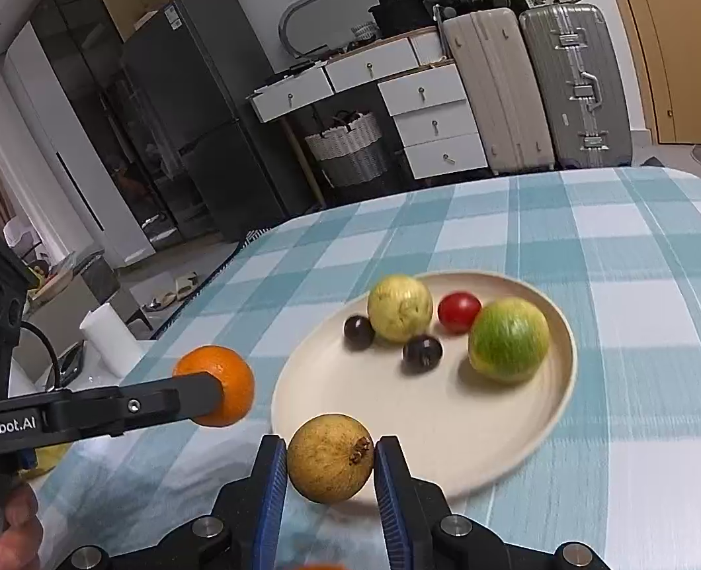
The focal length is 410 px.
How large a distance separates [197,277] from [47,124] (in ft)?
7.021

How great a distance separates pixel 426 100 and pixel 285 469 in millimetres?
1733

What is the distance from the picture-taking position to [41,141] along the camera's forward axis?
259.4 centimetres

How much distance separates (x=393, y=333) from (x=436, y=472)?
0.359 feet

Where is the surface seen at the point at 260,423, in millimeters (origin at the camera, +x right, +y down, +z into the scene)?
(-68, 103, 288)

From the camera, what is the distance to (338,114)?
2.045 meters

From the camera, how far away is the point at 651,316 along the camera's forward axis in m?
0.230

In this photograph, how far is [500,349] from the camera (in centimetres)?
21.0

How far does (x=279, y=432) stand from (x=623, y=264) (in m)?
0.300

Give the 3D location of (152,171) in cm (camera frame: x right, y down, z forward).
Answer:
(-133.1, -82.9, 248.9)

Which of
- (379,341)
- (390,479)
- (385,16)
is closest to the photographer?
(390,479)

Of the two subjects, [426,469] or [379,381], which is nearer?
[426,469]

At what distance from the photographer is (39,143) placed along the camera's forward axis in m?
2.623

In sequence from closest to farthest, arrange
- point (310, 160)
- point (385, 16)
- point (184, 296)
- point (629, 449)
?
point (629, 449) → point (385, 16) → point (184, 296) → point (310, 160)

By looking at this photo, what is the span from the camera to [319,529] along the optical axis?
0.635ft

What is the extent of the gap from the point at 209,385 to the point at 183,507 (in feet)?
0.464

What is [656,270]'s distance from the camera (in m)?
0.265

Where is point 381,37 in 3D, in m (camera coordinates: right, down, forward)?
(0.151, -1.113, 1.570)

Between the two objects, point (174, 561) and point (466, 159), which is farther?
point (466, 159)

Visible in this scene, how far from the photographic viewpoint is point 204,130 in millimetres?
2008

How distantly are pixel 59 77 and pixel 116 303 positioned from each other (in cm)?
207.2

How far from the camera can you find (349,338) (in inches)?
12.08

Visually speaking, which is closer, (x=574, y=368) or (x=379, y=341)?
(x=574, y=368)
